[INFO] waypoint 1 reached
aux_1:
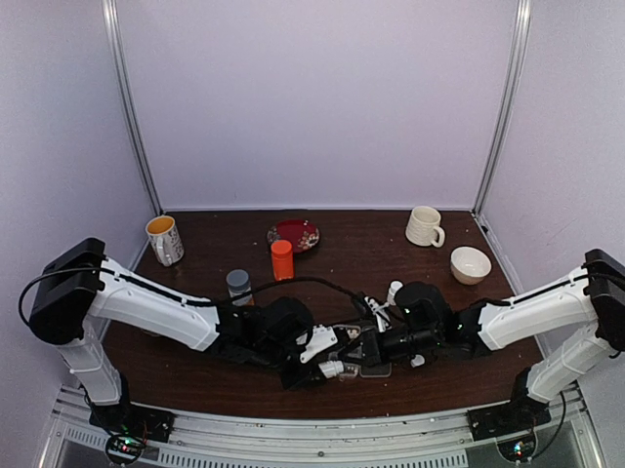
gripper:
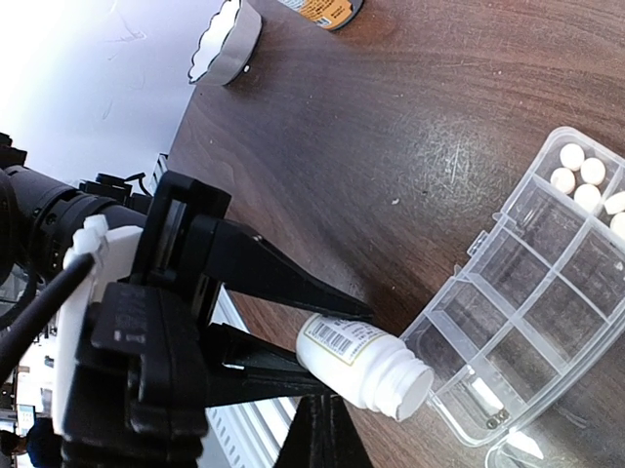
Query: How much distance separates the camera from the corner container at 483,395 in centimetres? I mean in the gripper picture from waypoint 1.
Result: 12.3cm
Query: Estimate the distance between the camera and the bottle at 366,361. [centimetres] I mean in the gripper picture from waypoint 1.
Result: 11.6cm
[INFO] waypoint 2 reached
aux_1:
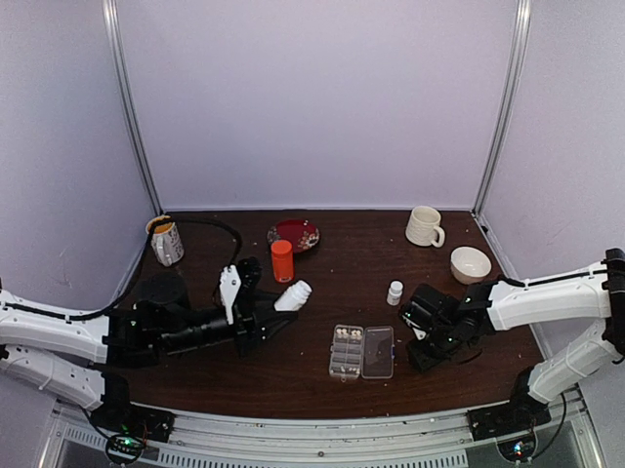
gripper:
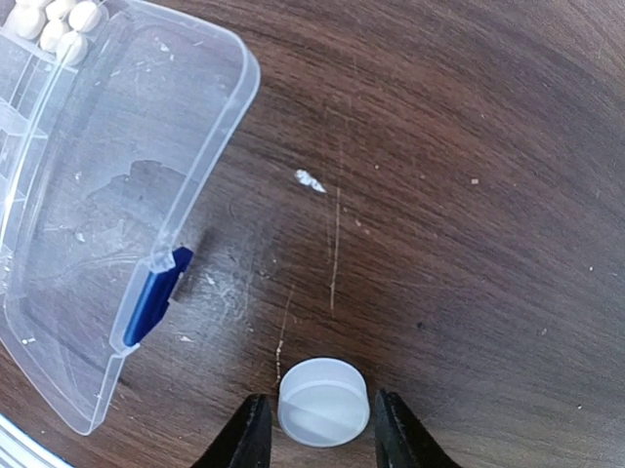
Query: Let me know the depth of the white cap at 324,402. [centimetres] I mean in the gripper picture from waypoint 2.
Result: 8.5cm
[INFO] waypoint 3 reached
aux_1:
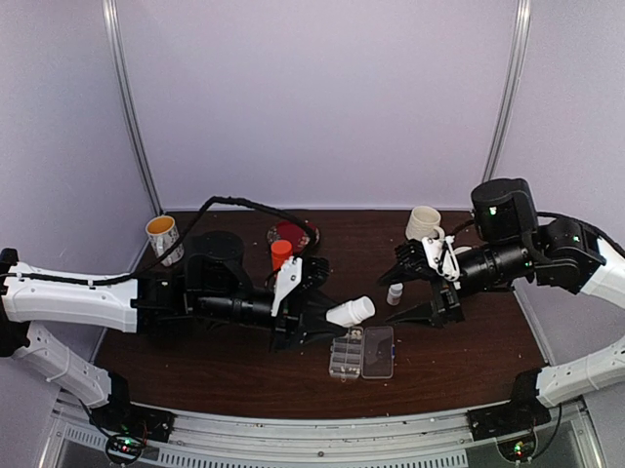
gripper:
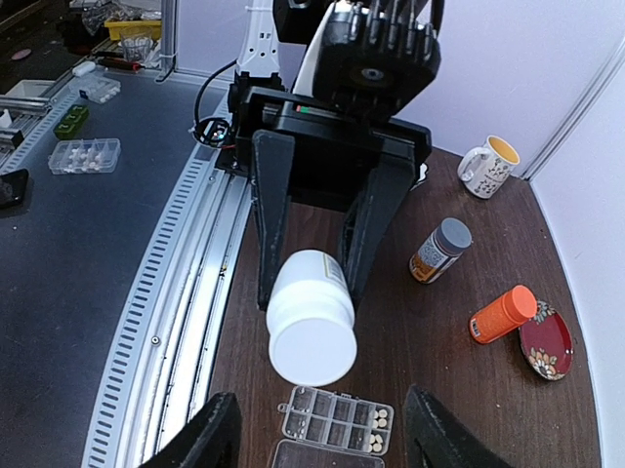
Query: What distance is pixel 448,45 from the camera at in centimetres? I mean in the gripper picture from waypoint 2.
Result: 8.4cm
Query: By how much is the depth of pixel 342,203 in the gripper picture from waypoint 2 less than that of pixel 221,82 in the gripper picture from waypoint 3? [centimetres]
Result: 59.8cm
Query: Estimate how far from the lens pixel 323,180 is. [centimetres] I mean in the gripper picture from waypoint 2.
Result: 9.0cm
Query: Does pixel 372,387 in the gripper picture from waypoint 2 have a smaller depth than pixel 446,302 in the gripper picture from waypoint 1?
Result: yes
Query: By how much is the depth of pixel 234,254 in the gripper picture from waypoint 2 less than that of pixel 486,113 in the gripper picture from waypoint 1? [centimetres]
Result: 5.3cm
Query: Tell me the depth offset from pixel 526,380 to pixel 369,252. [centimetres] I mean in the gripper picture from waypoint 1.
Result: 7.9cm
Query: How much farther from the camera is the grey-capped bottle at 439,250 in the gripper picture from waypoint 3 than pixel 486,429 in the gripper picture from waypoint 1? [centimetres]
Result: 32.0cm
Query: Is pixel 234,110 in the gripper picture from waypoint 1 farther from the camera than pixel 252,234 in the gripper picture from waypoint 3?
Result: no
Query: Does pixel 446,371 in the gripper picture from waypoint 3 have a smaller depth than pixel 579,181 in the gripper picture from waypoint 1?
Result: no
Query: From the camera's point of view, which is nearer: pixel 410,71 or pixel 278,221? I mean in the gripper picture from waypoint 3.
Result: pixel 410,71
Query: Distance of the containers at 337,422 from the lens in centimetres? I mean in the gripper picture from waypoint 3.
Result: 34.8cm
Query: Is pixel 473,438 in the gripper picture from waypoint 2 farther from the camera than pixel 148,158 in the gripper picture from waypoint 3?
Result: no
